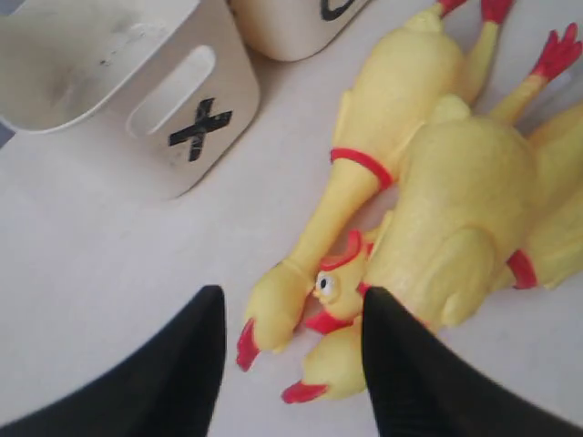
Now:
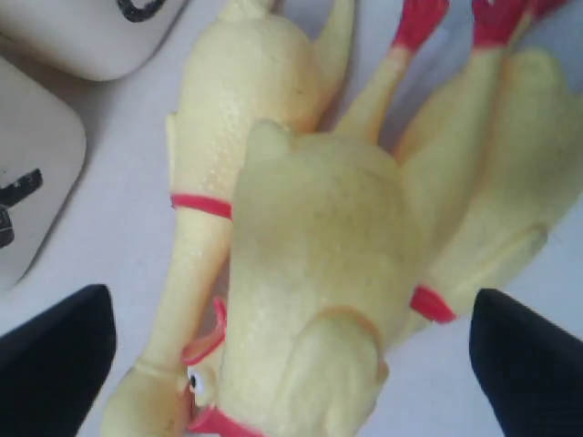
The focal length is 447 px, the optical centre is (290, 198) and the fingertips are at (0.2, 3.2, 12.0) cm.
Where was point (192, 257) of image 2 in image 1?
[342, 194]
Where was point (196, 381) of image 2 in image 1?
[326, 282]
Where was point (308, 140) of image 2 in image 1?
[479, 114]
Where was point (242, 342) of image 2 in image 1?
[402, 237]
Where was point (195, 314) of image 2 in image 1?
[332, 239]
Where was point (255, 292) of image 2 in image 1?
[420, 205]
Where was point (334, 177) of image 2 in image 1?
[499, 138]
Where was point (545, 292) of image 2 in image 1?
out of view
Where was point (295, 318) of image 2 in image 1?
[447, 226]
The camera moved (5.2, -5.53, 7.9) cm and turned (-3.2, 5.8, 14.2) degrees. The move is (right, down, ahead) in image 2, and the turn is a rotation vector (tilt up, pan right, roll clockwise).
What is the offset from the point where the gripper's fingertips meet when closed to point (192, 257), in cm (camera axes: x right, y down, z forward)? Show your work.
Same point in image 1: (342, 194)
Lens distortion: small
With the camera's turn undone = (342, 194) rotated by (3.2, -5.8, -14.2) degrees = (291, 162)
Shift in x = 291 - 192 = 99 px
Pixels from centre = 291 - 290 = 1 px
Depth = (focal length * move right - pixels from centre * move ahead) / shift = (447 * 5.2 - 1 * 7.9) / 99 = (2324.4 - 7.9) / 99 = 2316.5 / 99 = 23.4 cm
Right of the camera = (x - centre x) * depth / focal length = (192 - 290) * 23.4 / 447 = -5.1 cm
Down from the camera = (y - centre y) * depth / focal length = (257 - 198) * 23.4 / 447 = 3.1 cm
From the fingertips = (right, down, depth) - fingertips = (-5.1, 3.1, 23.4) - (0.2, 3.2, 12.0) = (-5.3, -0.1, 11.4) cm
Between the fingers? no
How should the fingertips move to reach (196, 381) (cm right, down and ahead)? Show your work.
Same point in image 1: (326, 282)
Lens distortion: small
With the camera's turn undone = (326, 282) rotated by (3.2, -5.8, -14.2) degrees = (297, 251)
Shift in y = 251 - 381 = -130 px
Pixels from centre = 251 - 198 = 53 px
Depth = (focal length * move down - pixels from centre * move ahead) / shift = (447 * (-5.53) - 53 * 7.9) / (-130) = (-2471.91 - 418.7) / (-130) = -2890.61 / (-130) = 22.2 cm
Right of the camera = (x - centre x) * depth / focal length = (196 - 290) * 22.2 / 447 = -4.7 cm
Down from the camera = (y - centre y) * depth / focal length = (381 - 198) * 22.2 / 447 = 9.1 cm
From the fingertips = (right, down, depth) - fingertips = (-4.7, 9.1, 22.2) - (0.2, 3.2, 12.0) = (-4.9, 5.9, 10.2) cm
Between the fingers? no
